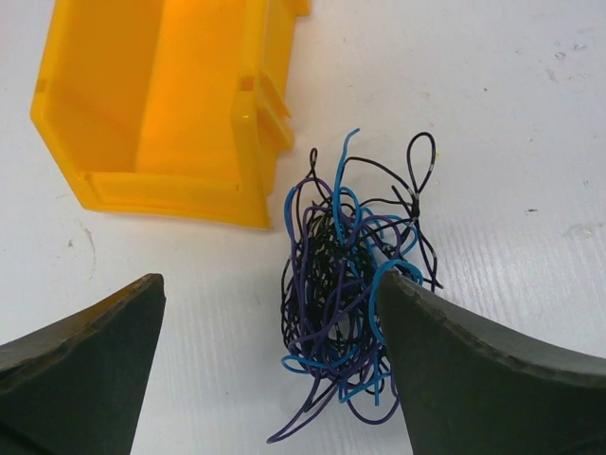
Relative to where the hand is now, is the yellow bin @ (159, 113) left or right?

Left for the yellow bin @ (159, 113).

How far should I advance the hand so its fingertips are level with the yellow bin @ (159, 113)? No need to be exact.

Estimated 16 centimetres.

